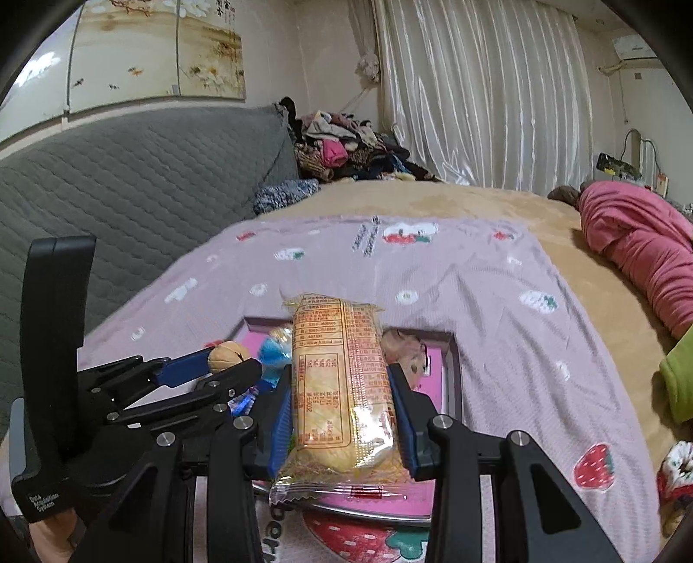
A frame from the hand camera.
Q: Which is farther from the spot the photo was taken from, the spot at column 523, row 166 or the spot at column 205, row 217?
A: That's the spot at column 523, row 166.
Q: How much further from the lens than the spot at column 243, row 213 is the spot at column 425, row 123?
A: 0.745 meters, approximately.
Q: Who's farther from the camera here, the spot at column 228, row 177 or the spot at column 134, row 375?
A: It's the spot at column 228, row 177.
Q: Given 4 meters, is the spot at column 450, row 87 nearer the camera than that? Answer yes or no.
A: yes
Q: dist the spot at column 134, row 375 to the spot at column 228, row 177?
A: About 1.078 meters.
